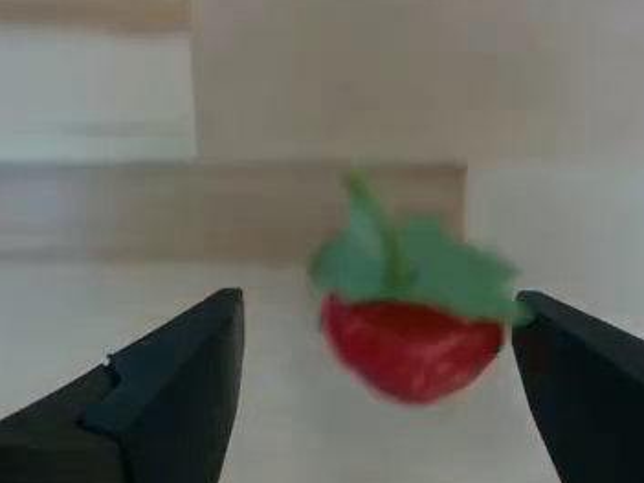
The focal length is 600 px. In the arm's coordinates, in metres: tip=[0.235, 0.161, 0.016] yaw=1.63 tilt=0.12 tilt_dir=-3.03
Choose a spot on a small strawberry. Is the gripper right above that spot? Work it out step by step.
Small strawberry: at (413, 325)
Where the gripper would land: (376, 290)
Gap right in the picture ≈ 0.007 m
Gap up in the picture ≈ -0.006 m
Picture right, in the arm's axes = (cos(yaw), sin(yaw)) = (cos(1.63), sin(1.63)) = (-0.059, 0.998)
Picture up, in the arm's axes = (-sin(yaw), cos(yaw)) = (-0.998, -0.059)
Move = gap right × picture right + gap up × picture up = 0.007 × (-0.059, 0.998) + (-0.006) × (-0.998, -0.059) = (0.006, 0.007) m
Goal = tip + move = (0.235, 0.161) + (0.006, 0.007) = (0.241, 0.168) m
Length of the move = √(0.006² + 0.007²) = 0.009 m
Lined up (within 0.02 m)? 0.009 < 0.02, so yes
